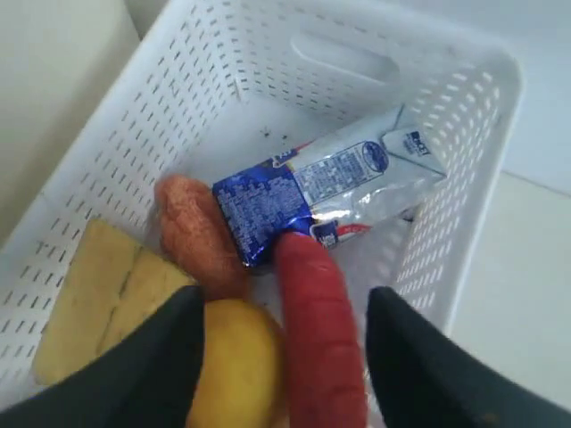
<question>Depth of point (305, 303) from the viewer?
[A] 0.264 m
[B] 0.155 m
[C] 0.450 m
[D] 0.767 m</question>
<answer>B</answer>
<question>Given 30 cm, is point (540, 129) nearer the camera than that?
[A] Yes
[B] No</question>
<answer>A</answer>
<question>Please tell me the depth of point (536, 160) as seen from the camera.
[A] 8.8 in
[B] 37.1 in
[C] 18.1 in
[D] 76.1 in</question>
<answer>A</answer>
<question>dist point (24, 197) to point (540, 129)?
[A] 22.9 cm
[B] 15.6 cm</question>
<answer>A</answer>
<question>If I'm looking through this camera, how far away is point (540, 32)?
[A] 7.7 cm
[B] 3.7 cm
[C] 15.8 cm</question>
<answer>C</answer>
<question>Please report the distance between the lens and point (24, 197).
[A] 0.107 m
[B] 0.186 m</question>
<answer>B</answer>
